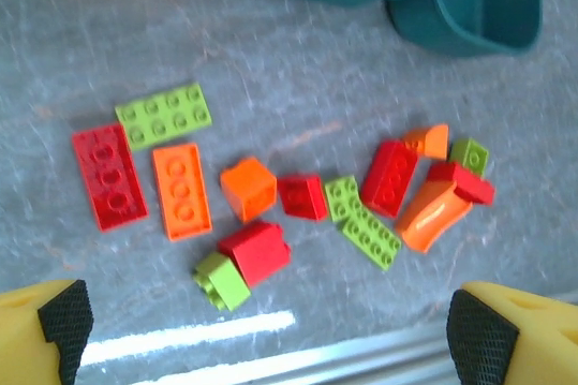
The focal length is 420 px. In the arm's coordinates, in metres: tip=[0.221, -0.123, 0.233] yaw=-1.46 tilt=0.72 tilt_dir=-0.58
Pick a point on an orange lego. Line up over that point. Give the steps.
Orange lego: at (187, 218)
Going straight down, the gripper lands at: (121, 223)
Gap right in the picture ≈ 0.048 m
Gap up in the picture ≈ 0.000 m
Picture right, in the arm's axes = (cos(yaw), sin(yaw)) = (cos(-1.46), sin(-1.46)) = (0.111, -0.994)
Picture up, in the arm's axes = (-sin(yaw), cos(yaw)) = (0.994, 0.111)
Move = gap right × picture right + gap up × picture up = 0.048 × (0.111, -0.994) + 0.000 × (0.994, 0.111) = (0.005, -0.048) m
Goal = tip + move = (0.221, -0.123) + (0.005, -0.048) = (0.226, -0.171) m
Length of the move = √(0.005² + (-0.048)²) = 0.048 m
Lined up before the move (within 0.02 m)? 0.048 ≥ 0.02, so no
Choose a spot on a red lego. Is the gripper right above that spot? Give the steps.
Red lego: at (101, 148)
Going straight down, the gripper lands at: (121, 223)
Gap right in the picture ≈ -0.012 m
Gap up in the picture ≈ 0.048 m
Picture right, in the arm's axes = (cos(yaw), sin(yaw)) = (cos(-1.46), sin(-1.46)) = (0.111, -0.994)
Picture up, in the arm's axes = (-sin(yaw), cos(yaw)) = (0.994, 0.111)
Move = gap right × picture right + gap up × picture up = -0.012 × (0.111, -0.994) + 0.048 × (0.994, 0.111) = (0.046, 0.017) m
Goal = tip + move = (0.221, -0.123) + (0.046, 0.017) = (0.267, -0.106) m
Length of the move = √(0.046² + 0.017²) = 0.049 m
Lined up (within 0.02 m)? 0.049 ≥ 0.02, so no
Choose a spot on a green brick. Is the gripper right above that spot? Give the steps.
Green brick: at (158, 118)
Going straight down, the gripper lands at: (121, 223)
Gap right in the picture ≈ 0.026 m
Gap up in the picture ≈ 0.071 m
Picture right, in the arm's axes = (cos(yaw), sin(yaw)) = (cos(-1.46), sin(-1.46)) = (0.111, -0.994)
Picture up, in the arm's axes = (-sin(yaw), cos(yaw)) = (0.994, 0.111)
Move = gap right × picture right + gap up × picture up = 0.026 × (0.111, -0.994) + 0.071 × (0.994, 0.111) = (0.073, -0.018) m
Goal = tip + move = (0.221, -0.123) + (0.073, -0.018) = (0.294, -0.141) m
Length of the move = √(0.073² + (-0.018)²) = 0.075 m
Lined up (within 0.02 m)? 0.075 ≥ 0.02, so no
